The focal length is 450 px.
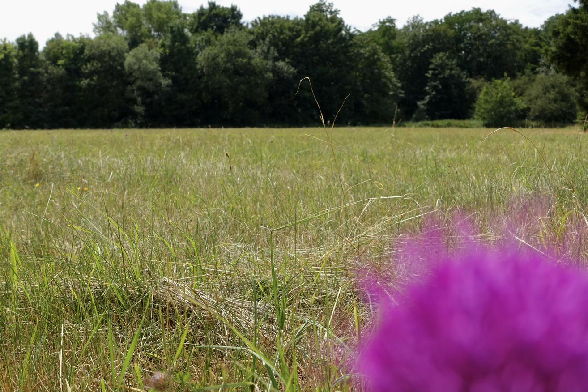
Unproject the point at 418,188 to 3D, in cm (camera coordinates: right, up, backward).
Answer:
(70, 4, -249)

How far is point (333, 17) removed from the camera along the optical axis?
43.7m

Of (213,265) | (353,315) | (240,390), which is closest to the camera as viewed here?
(240,390)

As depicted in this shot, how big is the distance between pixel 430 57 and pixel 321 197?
5437 centimetres

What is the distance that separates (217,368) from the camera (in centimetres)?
102

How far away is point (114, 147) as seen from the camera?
646 cm

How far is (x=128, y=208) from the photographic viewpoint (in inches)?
99.4

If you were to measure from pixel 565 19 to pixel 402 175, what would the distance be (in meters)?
15.7

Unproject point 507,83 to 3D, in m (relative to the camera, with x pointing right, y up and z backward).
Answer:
(15.22, 8.05, -31.75)

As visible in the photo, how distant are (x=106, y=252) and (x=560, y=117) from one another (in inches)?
1331

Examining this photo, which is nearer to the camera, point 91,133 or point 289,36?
point 91,133

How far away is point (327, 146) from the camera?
20.9 feet

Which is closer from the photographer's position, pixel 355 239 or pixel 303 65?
pixel 355 239

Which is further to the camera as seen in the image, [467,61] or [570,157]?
[467,61]

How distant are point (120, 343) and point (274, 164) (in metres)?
2.94

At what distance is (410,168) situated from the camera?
3507 millimetres

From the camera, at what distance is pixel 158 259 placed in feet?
5.19

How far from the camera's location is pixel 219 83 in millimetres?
35129

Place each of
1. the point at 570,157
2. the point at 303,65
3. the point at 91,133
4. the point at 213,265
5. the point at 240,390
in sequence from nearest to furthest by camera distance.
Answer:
the point at 240,390, the point at 213,265, the point at 570,157, the point at 91,133, the point at 303,65

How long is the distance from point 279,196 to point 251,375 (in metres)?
1.77

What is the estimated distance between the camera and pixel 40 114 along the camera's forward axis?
32.1 m

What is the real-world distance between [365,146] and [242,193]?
4.48 m

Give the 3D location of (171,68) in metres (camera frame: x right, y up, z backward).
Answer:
(-9.57, 10.00, -36.02)
